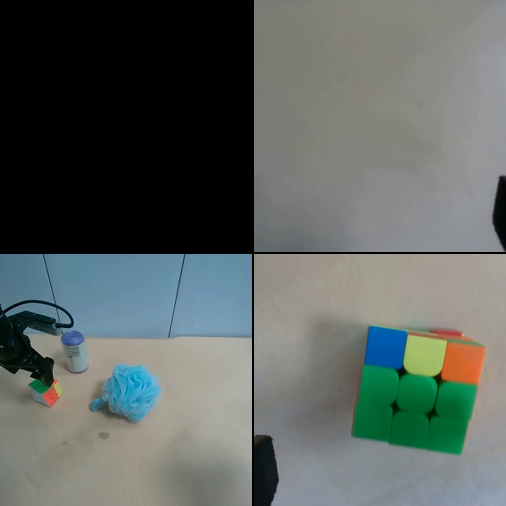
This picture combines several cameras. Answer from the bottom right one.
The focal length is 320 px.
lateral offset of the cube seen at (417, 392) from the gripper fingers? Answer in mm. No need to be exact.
right 6 millimetres
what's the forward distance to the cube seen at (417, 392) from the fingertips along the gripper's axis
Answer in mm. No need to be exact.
around 25 millimetres
